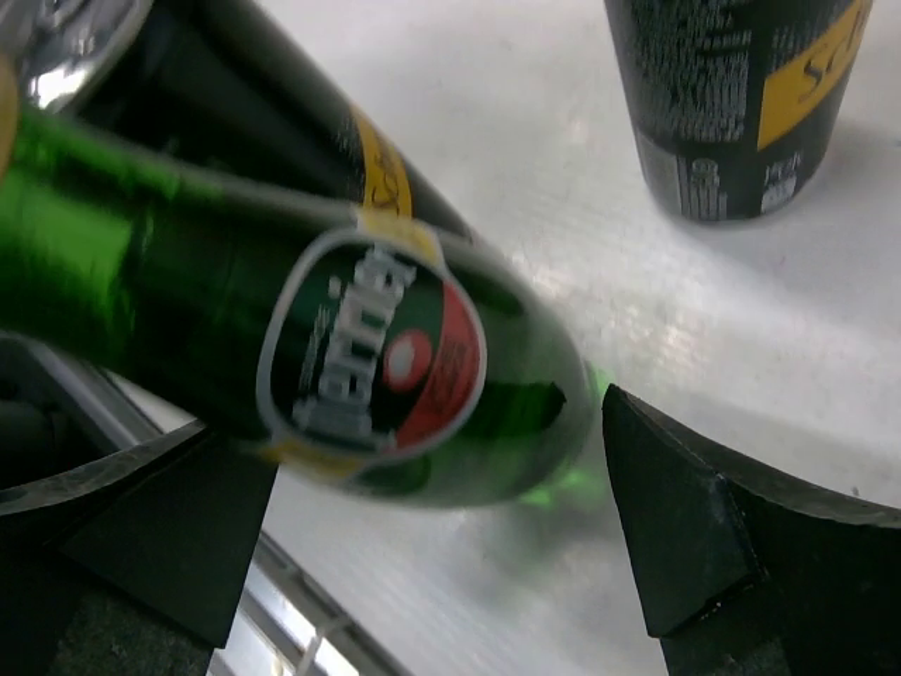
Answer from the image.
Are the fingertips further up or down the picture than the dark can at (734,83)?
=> down
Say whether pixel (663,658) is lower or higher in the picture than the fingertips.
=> lower
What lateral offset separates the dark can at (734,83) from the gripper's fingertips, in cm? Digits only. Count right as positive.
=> 6
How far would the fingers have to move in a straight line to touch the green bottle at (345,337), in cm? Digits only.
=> 7
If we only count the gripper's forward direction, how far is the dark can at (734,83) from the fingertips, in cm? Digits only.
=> 4
